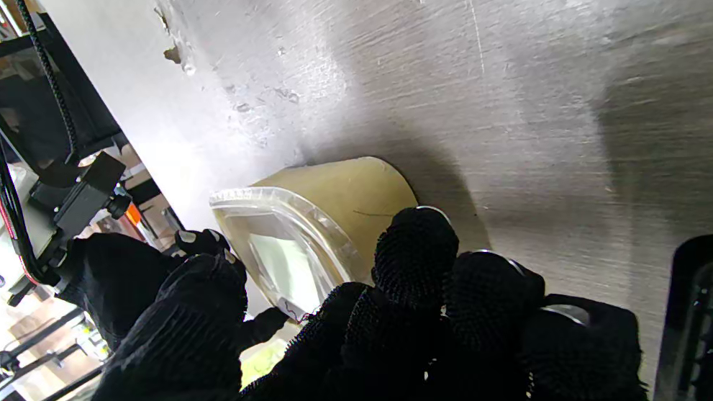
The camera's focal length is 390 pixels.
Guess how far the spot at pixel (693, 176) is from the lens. 10.8 cm
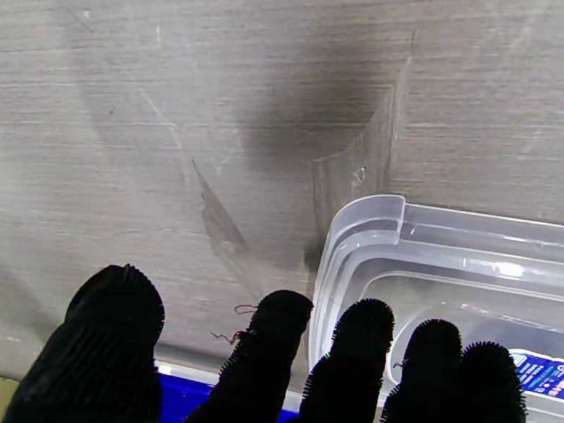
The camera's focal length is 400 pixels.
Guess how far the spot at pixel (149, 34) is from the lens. 12.6 cm
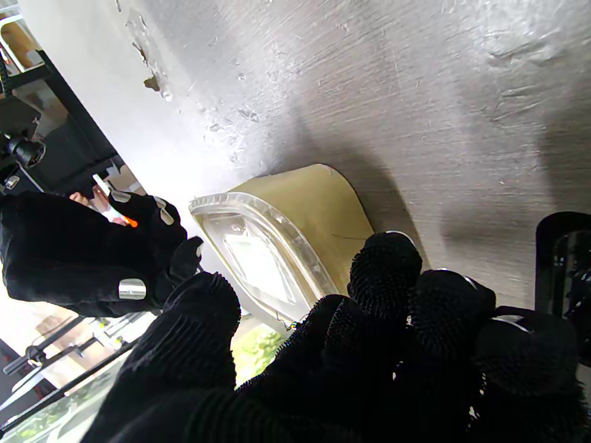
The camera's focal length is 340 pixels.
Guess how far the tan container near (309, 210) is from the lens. 18.1 cm
